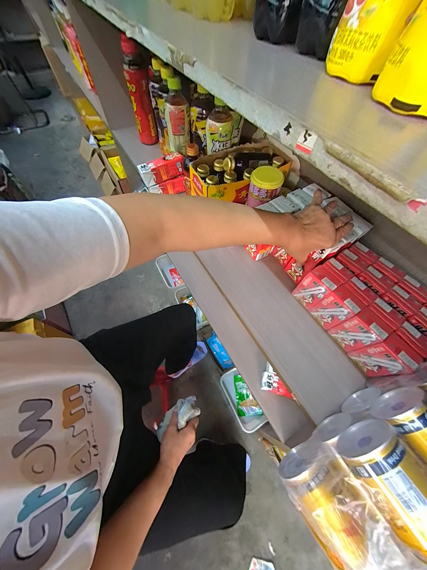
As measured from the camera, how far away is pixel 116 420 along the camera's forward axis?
31.1 cm

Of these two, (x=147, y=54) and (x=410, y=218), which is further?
(x=147, y=54)

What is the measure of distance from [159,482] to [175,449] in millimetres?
54

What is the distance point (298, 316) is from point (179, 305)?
39.7 centimetres

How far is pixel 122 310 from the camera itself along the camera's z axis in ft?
3.780

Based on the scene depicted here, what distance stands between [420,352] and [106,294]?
1.259 m

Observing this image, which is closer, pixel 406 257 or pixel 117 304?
pixel 406 257

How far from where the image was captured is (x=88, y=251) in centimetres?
18.2

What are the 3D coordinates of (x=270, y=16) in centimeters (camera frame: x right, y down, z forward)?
(6.2, -28.8, 20.9)

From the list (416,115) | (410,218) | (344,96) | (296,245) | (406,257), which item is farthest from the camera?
(406,257)

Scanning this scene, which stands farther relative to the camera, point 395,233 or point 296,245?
point 395,233

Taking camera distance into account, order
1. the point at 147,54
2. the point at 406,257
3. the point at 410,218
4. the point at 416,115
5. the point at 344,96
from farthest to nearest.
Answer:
the point at 147,54 → the point at 406,257 → the point at 344,96 → the point at 416,115 → the point at 410,218

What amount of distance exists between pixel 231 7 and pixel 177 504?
0.895 meters

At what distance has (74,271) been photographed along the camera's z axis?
0.178 m

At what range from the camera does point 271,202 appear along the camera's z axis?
39.3 centimetres

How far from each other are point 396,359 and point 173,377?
844 mm

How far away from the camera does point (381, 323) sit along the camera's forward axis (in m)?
0.305

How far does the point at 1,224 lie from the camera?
141 mm

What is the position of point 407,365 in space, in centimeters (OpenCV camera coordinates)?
(27.6, 11.5, 27.7)

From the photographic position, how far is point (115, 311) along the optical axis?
1.146m

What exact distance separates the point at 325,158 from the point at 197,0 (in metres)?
0.322

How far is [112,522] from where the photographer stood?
314 millimetres

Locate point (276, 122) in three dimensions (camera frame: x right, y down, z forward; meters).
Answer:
(0.047, -0.120, 0.143)
